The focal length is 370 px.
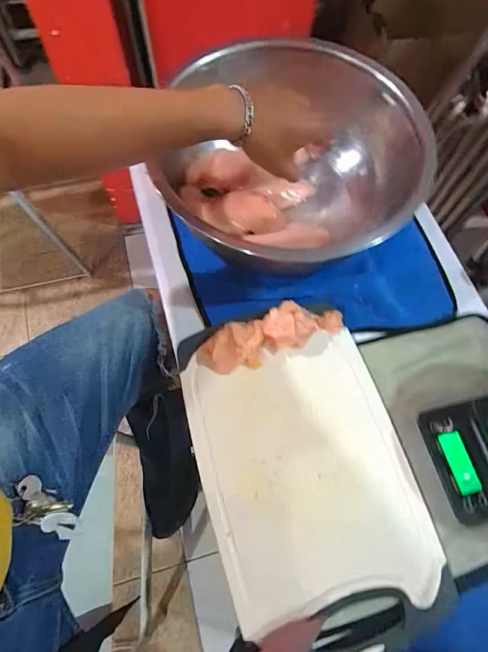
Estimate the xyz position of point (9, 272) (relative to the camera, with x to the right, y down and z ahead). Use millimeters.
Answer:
(-685, -157, 1092)

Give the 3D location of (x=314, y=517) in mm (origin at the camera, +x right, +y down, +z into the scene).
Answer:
(79, 215, 421)

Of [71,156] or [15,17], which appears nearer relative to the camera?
[71,156]

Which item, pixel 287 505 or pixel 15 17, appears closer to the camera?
pixel 287 505

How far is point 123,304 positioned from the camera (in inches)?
21.80

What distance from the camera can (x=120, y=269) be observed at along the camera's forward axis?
43.18 inches

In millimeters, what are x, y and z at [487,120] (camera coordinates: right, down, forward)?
(465, -390, 714)

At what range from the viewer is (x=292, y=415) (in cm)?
46.2

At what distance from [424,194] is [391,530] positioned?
375mm

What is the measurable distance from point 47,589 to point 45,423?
17.0 centimetres

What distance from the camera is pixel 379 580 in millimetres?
392

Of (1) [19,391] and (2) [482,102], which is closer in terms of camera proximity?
(1) [19,391]

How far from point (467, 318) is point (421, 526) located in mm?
277

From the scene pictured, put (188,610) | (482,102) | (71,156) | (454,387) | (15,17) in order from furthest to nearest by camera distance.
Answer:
(15,17)
(188,610)
(482,102)
(454,387)
(71,156)

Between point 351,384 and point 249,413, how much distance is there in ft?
0.441

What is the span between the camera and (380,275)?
1.766ft

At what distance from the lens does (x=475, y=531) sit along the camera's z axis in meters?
0.419

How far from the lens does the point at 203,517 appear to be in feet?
2.870

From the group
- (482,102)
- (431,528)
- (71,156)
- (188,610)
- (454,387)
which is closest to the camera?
(71,156)

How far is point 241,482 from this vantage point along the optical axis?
0.435m

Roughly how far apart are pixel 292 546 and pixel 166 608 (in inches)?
21.52

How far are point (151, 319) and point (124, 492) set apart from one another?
0.545 metres

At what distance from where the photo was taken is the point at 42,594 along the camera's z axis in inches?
15.14
